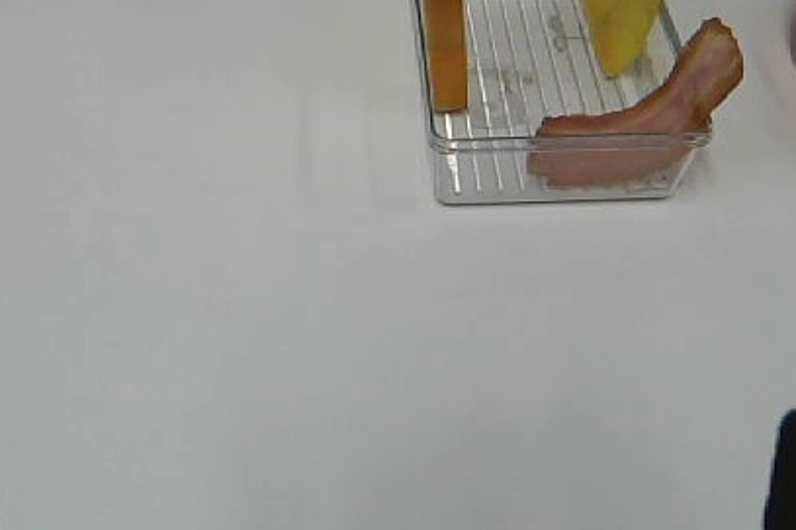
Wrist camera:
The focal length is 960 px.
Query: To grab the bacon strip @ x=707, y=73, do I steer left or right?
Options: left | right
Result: right
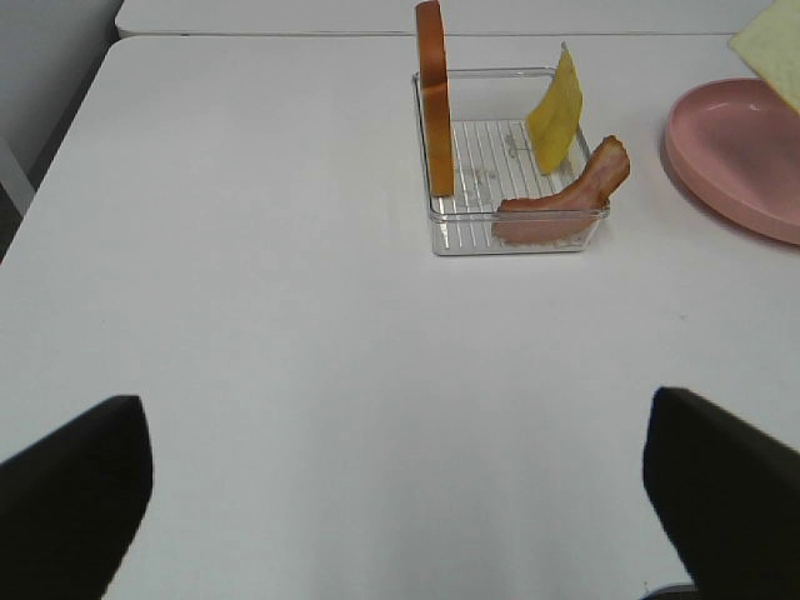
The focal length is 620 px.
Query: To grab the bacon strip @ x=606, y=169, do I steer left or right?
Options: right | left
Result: right
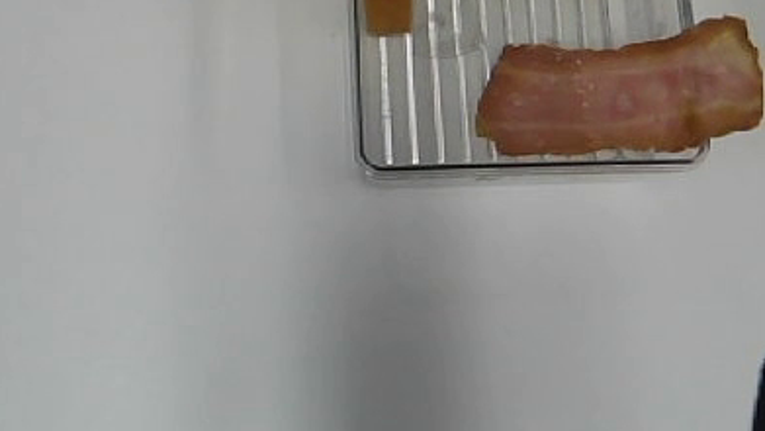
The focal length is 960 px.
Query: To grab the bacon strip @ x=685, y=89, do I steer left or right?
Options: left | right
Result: right
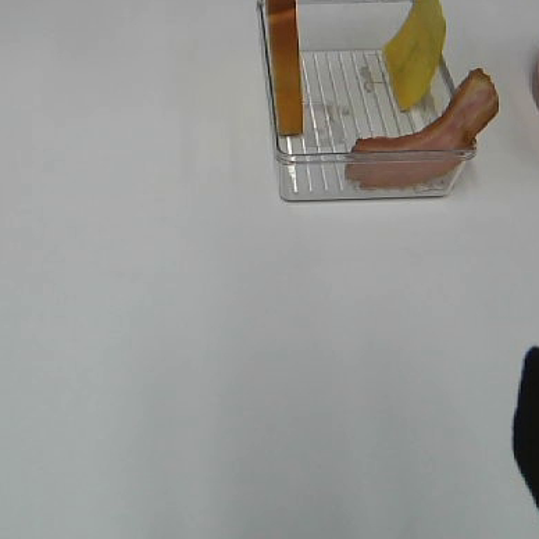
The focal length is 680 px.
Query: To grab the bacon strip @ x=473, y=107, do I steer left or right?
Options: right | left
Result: right
